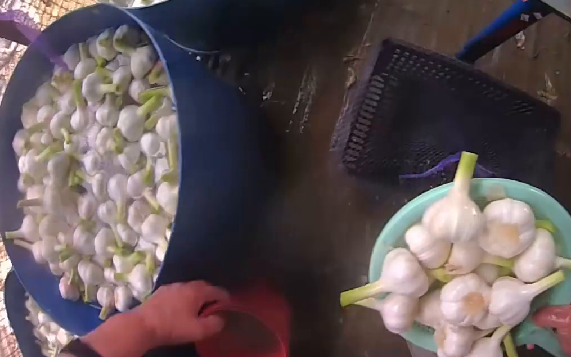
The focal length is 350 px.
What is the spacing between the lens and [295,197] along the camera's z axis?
0.936 metres

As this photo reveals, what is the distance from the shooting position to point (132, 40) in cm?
56.9

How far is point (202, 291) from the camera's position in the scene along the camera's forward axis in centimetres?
40.6

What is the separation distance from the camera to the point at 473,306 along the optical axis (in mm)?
272

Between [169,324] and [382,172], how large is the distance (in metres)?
0.612

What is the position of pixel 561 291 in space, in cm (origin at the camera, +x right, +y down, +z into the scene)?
(28.1, 12.7, 26.3)

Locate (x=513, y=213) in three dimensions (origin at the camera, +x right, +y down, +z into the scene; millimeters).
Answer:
(188, 31, 242)

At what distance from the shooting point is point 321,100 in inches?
36.56

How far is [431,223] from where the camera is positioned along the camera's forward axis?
254 mm

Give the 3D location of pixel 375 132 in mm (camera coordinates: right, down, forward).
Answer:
(217, -112, 813)

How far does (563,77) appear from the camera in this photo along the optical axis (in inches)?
31.95

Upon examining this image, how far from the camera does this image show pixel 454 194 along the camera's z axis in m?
0.251

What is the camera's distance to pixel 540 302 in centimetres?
28.0
